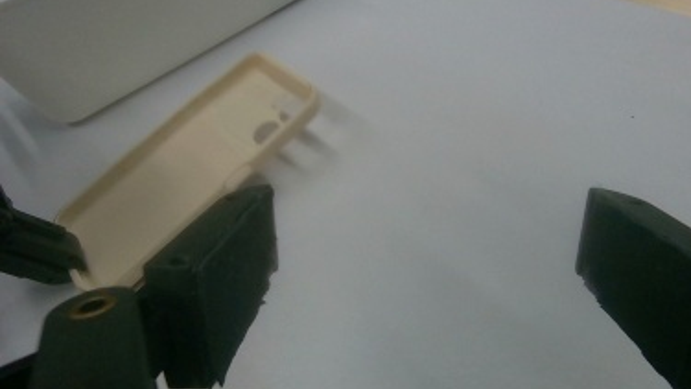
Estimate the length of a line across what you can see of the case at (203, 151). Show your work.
True span ≈ 17.5 cm
Endpoints: (84, 258), (292, 72)
Span in pixels = √((292 - 84)² + (258 - 72)²) = 279 px
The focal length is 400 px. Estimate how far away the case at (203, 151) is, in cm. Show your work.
Depth = focal length × true span / span in pixels = 400 × 17.5 / 279 = 25.1 cm
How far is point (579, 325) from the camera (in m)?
0.182
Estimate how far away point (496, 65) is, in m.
0.301
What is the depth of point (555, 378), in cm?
17.0
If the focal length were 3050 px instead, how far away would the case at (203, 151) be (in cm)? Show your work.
Depth = focal length × true span / span in pixels = 3050 × 17.5 / 279 = 191.3 cm
